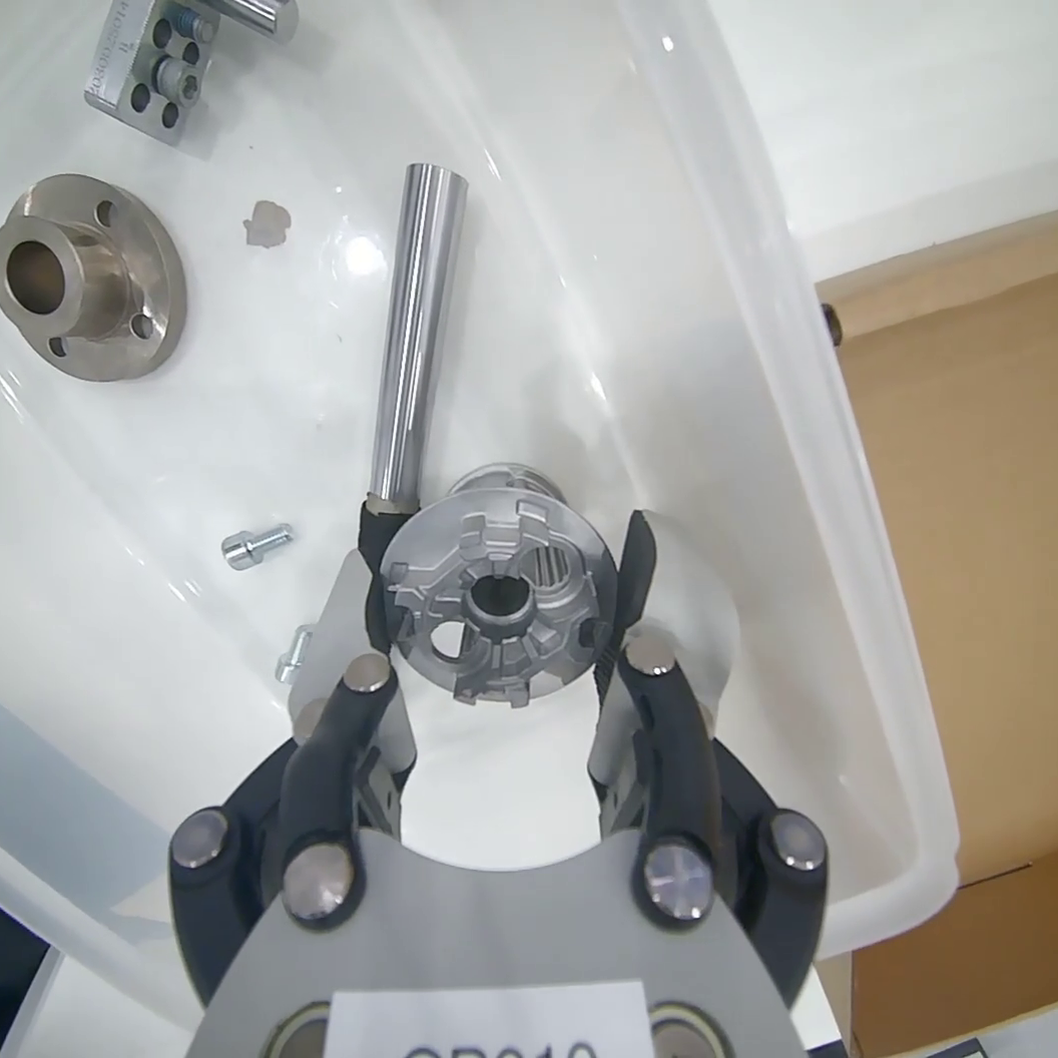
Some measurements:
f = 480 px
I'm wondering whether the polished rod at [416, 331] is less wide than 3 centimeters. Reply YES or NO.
YES
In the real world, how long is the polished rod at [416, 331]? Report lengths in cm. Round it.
10 centimeters
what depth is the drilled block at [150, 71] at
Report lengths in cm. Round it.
11 centimeters
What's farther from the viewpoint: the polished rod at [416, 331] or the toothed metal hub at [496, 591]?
the polished rod
